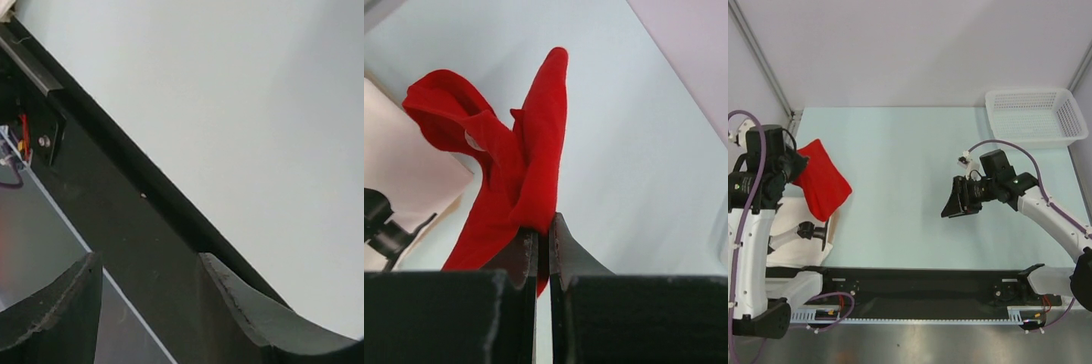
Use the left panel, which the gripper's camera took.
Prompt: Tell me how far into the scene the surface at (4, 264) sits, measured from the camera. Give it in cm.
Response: 68.0 centimetres.

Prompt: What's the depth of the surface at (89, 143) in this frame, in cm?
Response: 42.1 centimetres.

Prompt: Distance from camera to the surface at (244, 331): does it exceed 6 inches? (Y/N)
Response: N.

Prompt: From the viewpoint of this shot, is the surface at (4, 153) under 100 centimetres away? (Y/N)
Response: Y.

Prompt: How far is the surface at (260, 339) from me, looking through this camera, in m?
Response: 0.073 metres.

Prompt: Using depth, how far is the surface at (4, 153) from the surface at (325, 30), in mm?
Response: 456 millimetres.

